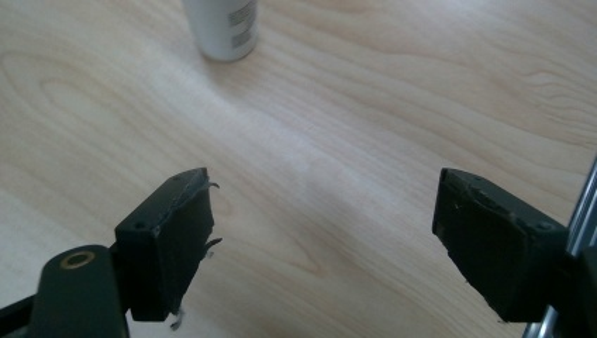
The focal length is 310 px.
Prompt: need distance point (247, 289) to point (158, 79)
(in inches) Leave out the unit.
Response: 4.1

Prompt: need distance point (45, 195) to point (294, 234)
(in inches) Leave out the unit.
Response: 4.2

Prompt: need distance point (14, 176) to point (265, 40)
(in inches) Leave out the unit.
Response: 5.0

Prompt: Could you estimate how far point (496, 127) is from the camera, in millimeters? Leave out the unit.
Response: 160

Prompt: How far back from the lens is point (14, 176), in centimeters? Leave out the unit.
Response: 12.9

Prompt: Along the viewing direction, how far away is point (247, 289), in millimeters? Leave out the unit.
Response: 132

